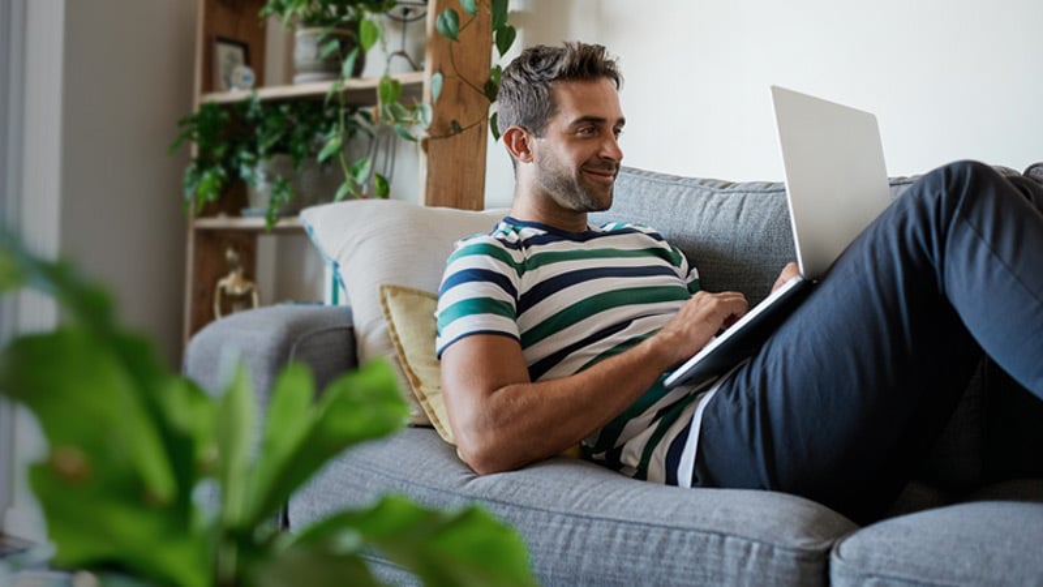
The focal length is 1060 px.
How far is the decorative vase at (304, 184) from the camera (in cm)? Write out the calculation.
Edge pixels: (247, 184), (339, 184)
True span ≈ 25.2 cm
Span in the image = 339 - 247 = 92 px
Depth = focal length × true span / span in the image = 1060 × 25.2 / 92 = 290.3 cm
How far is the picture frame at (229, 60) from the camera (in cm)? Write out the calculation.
Edge pixels: (225, 37), (225, 90)
True span ≈ 15.0 cm
Span in the image = 90 - 37 = 53 px
Depth = focal length × true span / span in the image = 1060 × 15.0 / 53 = 300.0 cm
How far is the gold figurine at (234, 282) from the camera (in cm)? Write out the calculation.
Edge pixels: (230, 246), (230, 314)
True span ≈ 19.3 cm
Span in the image = 314 - 246 = 68 px
Depth = focal length × true span / span in the image = 1060 × 19.3 / 68 = 300.9 cm
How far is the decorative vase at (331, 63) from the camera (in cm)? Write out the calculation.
Edge pixels: (292, 55), (365, 55)
True span ≈ 19.2 cm
Span in the image = 365 - 292 = 73 px
Depth = focal length × true span / span in the image = 1060 × 19.2 / 73 = 278.8 cm
